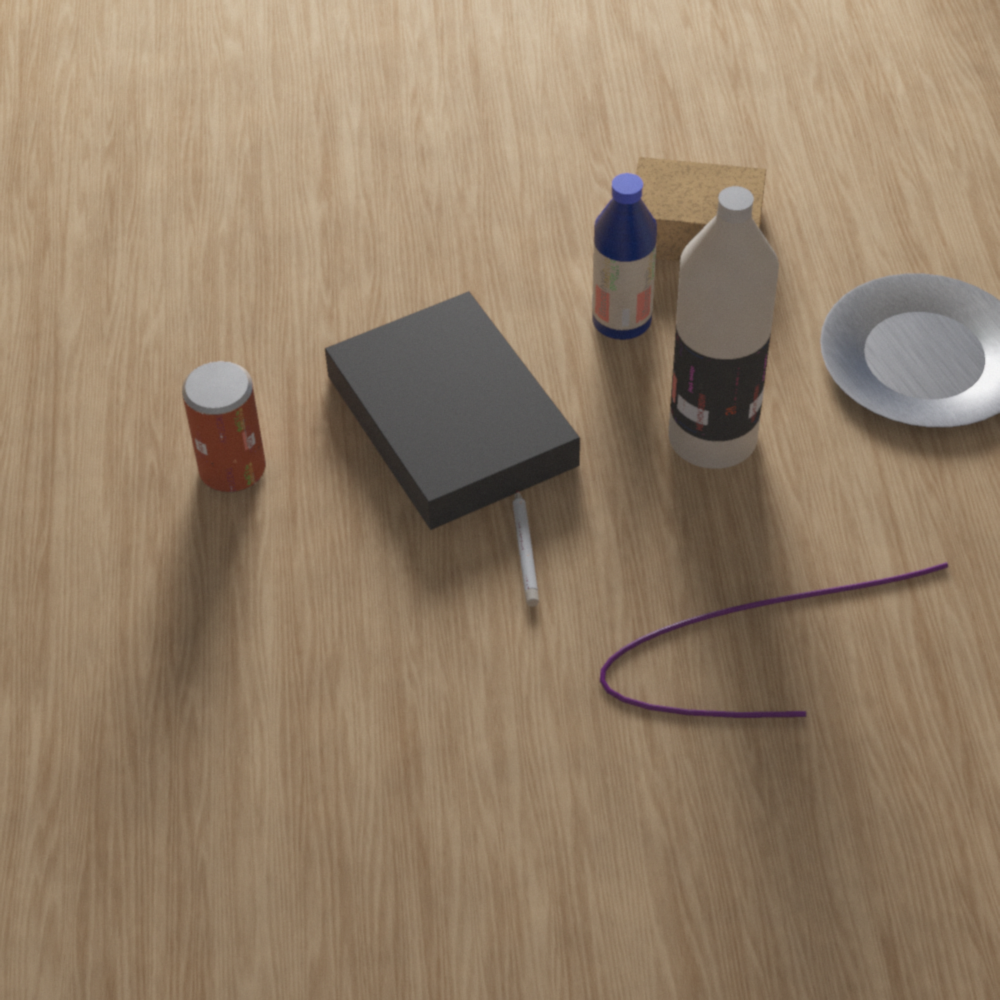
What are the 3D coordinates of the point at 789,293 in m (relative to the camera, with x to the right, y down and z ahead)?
(0.303, -0.216, 2.093)

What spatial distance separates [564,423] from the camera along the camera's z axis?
6.323ft

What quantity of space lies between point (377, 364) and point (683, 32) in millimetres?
665

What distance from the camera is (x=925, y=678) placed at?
178.6 cm

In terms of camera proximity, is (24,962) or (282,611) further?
(282,611)

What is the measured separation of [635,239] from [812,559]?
0.358 metres

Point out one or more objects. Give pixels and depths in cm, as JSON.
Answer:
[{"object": "bottle", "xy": [722, 336], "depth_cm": 180.2}]

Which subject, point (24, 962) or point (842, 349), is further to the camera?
point (842, 349)

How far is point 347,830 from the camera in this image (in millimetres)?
1699

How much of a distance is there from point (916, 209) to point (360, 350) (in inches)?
25.14

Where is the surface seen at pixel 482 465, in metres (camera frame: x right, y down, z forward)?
(-0.017, -0.033, 1.896)

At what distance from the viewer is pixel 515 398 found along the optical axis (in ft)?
6.394

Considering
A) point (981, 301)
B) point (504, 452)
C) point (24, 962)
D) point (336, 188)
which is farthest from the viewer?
point (336, 188)

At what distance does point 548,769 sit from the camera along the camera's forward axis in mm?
1734

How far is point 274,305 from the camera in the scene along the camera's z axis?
2.096 metres

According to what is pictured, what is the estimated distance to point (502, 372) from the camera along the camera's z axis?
197.1 cm

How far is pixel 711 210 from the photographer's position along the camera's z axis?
2.091 meters

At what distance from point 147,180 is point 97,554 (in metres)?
0.524
